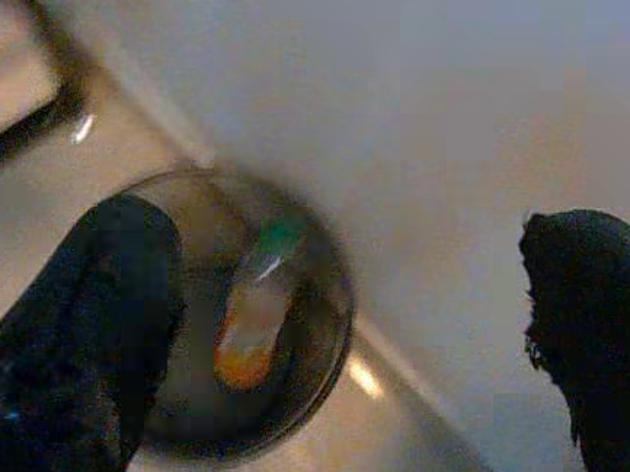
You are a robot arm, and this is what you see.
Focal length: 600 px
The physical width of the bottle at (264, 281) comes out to 62 millimeters.
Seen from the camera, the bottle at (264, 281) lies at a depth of 587 millimeters.
